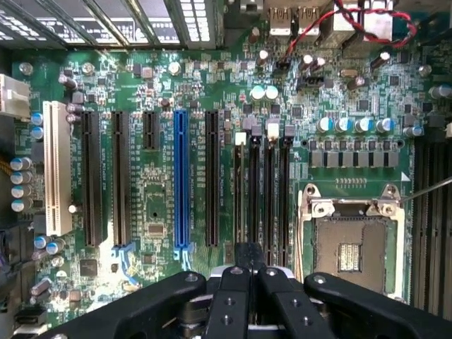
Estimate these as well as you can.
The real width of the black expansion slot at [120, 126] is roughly 1.1 cm.
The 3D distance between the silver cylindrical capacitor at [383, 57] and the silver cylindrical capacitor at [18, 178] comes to 24.8 cm.
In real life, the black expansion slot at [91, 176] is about 8.7 cm long.
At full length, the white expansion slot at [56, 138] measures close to 8.5 cm.
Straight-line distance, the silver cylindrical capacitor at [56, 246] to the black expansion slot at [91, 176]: 5.2 cm.
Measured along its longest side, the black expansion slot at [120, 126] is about 8.6 cm.
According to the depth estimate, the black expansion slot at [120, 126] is 17.8 cm from the camera.
